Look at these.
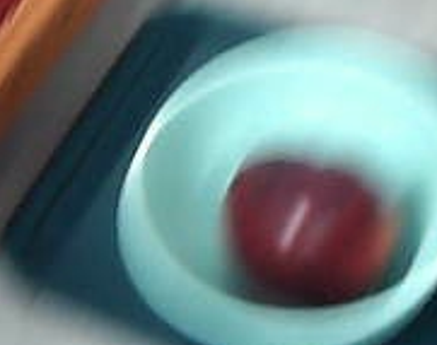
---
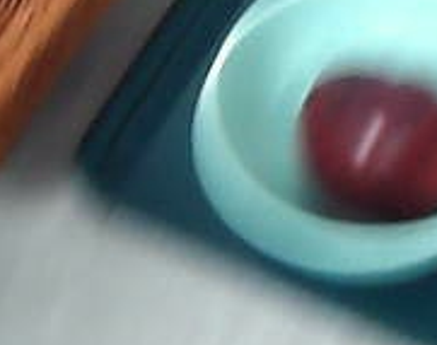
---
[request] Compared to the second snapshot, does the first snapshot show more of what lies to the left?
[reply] no
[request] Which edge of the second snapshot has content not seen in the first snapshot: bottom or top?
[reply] bottom
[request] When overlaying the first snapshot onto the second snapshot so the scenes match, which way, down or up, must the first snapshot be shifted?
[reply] up
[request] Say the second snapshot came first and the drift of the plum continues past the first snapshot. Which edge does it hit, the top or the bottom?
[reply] the bottom
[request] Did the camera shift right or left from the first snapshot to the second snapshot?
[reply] left
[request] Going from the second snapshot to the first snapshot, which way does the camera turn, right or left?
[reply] right
